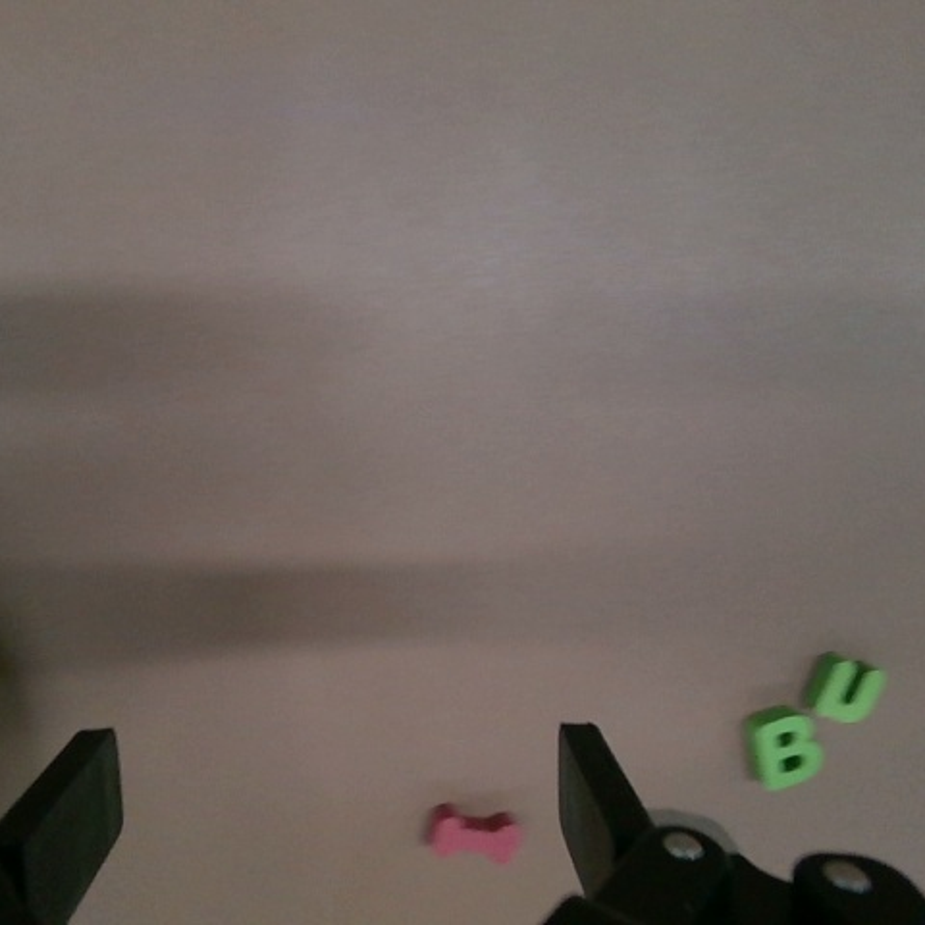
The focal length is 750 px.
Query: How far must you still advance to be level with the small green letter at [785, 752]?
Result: Approximately 11.7 cm.
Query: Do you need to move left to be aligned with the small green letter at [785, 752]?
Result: No.
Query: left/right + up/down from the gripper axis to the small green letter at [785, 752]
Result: Right 16.7 cm / down 6.7 cm.
